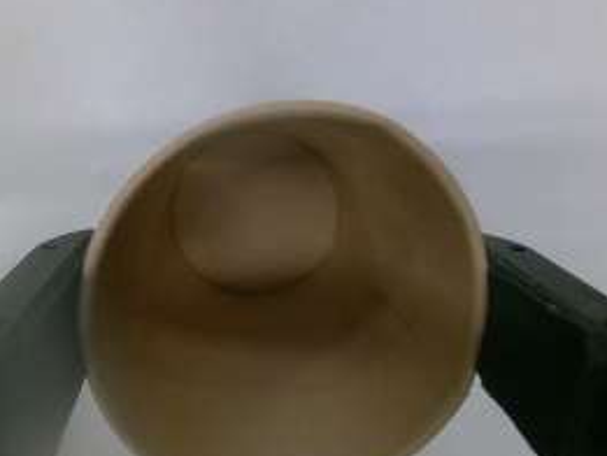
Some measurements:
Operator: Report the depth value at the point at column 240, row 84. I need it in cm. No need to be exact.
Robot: 19
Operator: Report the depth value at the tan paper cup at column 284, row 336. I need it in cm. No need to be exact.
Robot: 13
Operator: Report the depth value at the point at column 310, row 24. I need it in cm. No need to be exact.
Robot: 19
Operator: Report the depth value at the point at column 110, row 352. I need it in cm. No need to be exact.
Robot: 8
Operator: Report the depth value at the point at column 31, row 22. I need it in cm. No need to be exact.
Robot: 17
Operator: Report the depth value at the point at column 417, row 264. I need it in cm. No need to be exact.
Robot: 10
